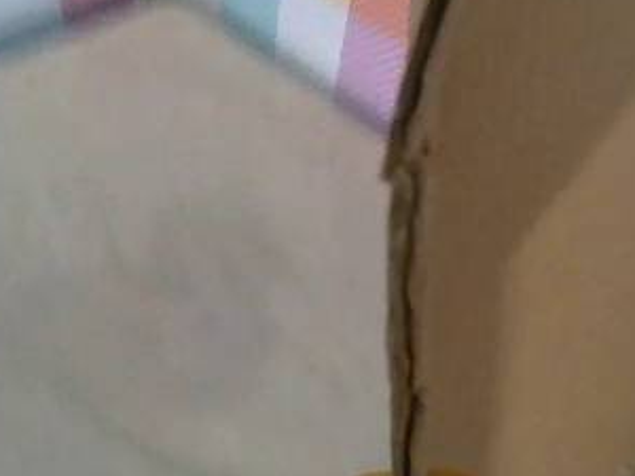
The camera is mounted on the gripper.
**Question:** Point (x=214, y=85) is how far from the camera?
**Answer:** The z-distance from the camera to point (x=214, y=85) is 31.4 inches.

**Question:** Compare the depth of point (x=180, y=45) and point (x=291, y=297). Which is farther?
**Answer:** Ranking point (x=180, y=45) and point (x=291, y=297) by depth, the farther comes out as point (x=180, y=45).

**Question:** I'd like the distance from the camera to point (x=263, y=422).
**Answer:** Point (x=263, y=422) has a depth from the camera of 22.0 inches.

